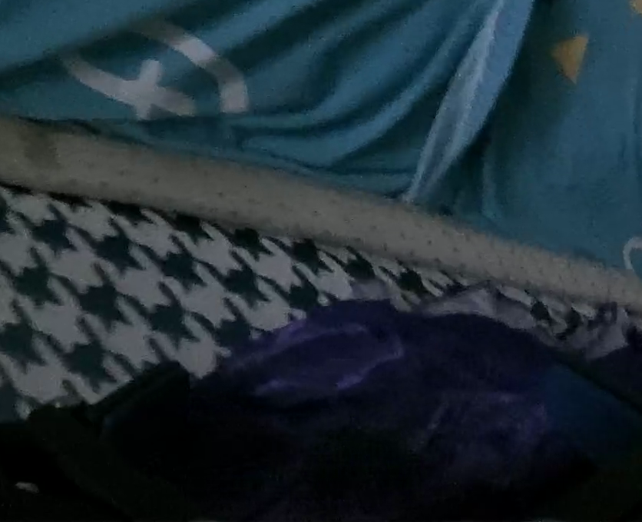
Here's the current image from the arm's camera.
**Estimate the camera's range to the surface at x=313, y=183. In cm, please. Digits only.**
23.3

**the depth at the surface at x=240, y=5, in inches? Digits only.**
7.3

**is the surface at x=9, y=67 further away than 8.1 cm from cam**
yep

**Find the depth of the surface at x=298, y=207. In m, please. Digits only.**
0.227

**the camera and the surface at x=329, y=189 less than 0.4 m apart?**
yep

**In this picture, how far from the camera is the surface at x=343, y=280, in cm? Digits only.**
22.8

